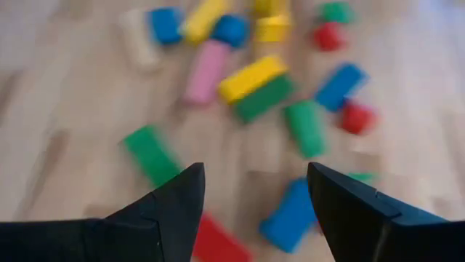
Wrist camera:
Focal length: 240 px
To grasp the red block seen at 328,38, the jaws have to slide right.
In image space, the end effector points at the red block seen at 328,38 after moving up.
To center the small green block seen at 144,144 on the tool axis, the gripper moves 3.6 inches to the left and 1.1 inches down.
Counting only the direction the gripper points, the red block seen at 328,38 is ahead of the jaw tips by 8.5 inches.
